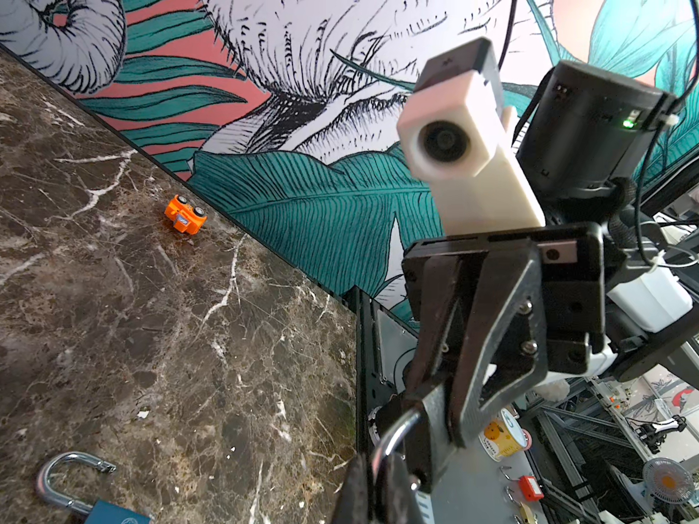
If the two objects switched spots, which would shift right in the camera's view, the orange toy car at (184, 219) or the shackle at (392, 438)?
the orange toy car
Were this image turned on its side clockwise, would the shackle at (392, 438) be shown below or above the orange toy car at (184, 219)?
below
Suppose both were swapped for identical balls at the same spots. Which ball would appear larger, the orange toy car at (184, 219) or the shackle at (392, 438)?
the shackle
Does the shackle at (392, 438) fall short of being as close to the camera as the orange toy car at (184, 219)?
no
